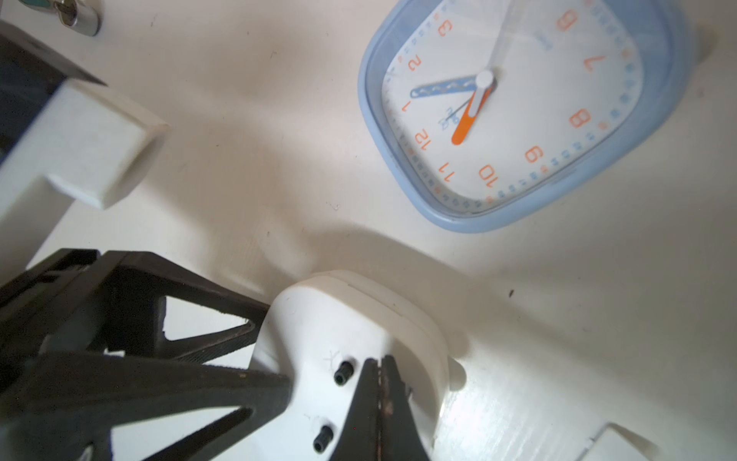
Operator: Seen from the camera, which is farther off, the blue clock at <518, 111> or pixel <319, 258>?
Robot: Pixel <319, 258> is further away.
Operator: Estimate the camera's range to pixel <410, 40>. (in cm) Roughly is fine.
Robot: The camera is 11 cm from pixel <410, 40>.
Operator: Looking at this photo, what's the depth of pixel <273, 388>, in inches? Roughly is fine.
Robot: It's 4 in away.
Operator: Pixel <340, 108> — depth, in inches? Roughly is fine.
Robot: It's roughly 6 in from the lens.
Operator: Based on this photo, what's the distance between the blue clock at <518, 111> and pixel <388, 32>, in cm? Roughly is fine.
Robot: Approximately 6 cm.
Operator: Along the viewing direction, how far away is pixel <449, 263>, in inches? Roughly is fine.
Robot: Roughly 5 in.
